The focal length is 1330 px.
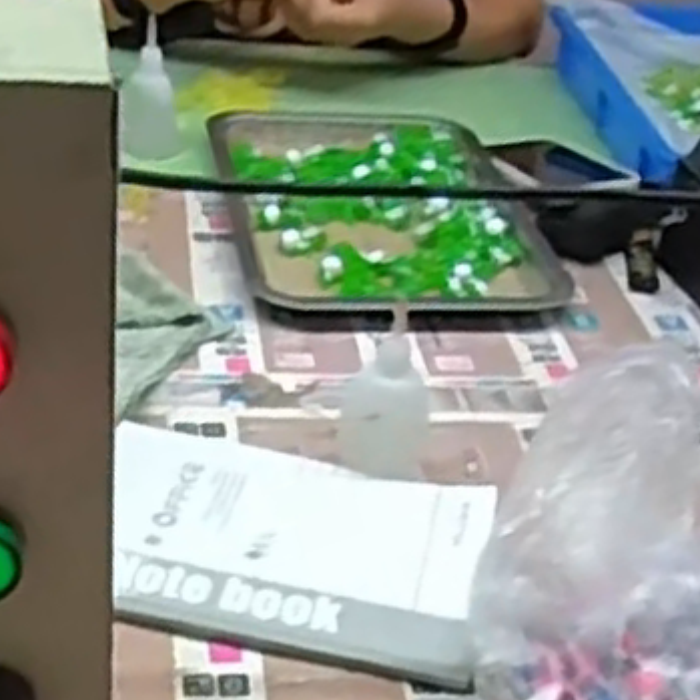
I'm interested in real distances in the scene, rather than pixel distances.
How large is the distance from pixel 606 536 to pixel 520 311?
285mm

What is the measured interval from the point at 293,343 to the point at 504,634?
0.284 meters

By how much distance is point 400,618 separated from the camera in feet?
1.871

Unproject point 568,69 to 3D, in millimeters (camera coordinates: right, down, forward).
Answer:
(184, -236, 1153)

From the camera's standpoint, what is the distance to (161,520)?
608 mm

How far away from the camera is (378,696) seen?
54.1cm

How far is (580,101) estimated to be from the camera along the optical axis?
1.112 m

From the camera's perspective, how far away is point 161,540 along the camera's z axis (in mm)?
594

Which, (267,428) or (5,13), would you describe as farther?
(267,428)

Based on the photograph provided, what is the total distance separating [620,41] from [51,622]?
35.59 inches

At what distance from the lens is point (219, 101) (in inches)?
41.38

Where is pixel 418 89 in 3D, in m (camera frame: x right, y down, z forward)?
(0.057, -0.219, 1.147)

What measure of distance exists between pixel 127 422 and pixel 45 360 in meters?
0.326

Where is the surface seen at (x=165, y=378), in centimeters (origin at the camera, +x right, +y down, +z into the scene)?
(-10.1, 1.5, 72.8)

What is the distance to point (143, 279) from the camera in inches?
29.44

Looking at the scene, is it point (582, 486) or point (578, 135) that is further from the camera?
point (578, 135)

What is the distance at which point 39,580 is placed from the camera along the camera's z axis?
1.281ft

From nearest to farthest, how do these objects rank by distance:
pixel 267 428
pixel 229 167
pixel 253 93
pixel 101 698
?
pixel 101 698, pixel 267 428, pixel 229 167, pixel 253 93

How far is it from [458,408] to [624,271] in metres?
0.213

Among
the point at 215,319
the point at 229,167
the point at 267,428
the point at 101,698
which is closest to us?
the point at 101,698

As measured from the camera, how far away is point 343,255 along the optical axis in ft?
2.798

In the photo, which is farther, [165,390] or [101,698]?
[165,390]

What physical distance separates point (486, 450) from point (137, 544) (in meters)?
0.210
